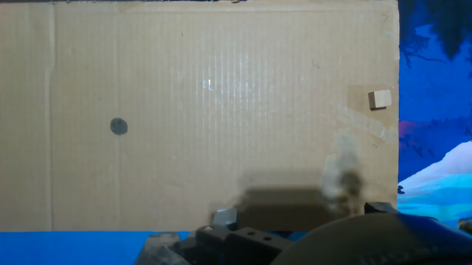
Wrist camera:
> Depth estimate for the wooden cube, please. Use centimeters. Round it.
Roughly 40 centimeters.
